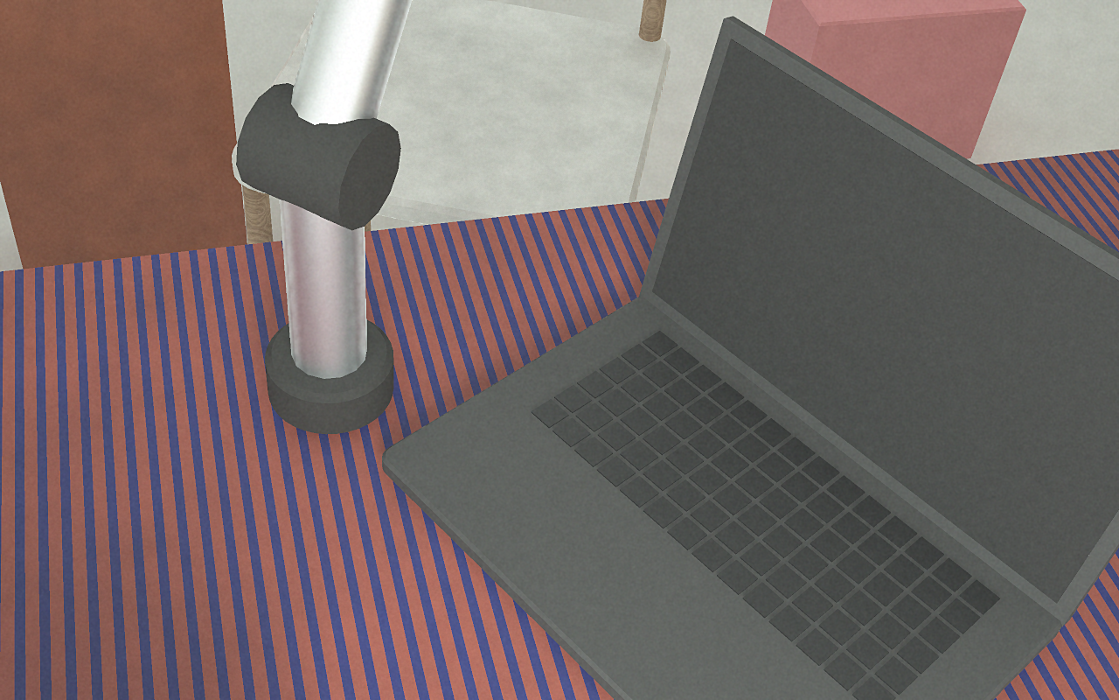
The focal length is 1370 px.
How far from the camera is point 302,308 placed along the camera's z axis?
2.487 ft

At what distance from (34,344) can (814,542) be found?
0.483m

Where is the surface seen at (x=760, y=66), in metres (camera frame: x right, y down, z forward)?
(0.113, -0.159, 0.770)

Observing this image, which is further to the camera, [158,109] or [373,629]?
[158,109]

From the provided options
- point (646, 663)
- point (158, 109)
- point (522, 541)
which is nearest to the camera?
point (646, 663)

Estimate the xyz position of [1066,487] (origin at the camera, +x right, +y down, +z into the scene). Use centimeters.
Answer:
(26.5, 7.2, 71.8)

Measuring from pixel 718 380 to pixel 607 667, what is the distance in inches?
8.63

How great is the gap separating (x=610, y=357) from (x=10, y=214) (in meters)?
1.228

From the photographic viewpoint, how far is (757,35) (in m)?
0.768

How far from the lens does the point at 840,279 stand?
30.66 inches

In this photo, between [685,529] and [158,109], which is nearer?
[685,529]

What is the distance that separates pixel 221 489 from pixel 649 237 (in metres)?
0.351

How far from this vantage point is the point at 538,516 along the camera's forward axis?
767 millimetres

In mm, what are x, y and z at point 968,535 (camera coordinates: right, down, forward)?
(230, 105, 774)

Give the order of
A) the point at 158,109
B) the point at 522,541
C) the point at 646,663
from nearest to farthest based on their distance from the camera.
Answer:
the point at 646,663, the point at 522,541, the point at 158,109

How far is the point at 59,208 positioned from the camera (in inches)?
71.77

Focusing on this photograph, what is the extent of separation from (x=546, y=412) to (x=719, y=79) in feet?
0.721

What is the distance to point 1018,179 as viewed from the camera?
1.044m

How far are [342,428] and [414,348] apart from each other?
85 millimetres

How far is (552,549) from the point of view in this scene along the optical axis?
753 millimetres

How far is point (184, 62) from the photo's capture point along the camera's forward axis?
171.6 centimetres

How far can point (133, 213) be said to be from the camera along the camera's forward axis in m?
1.859
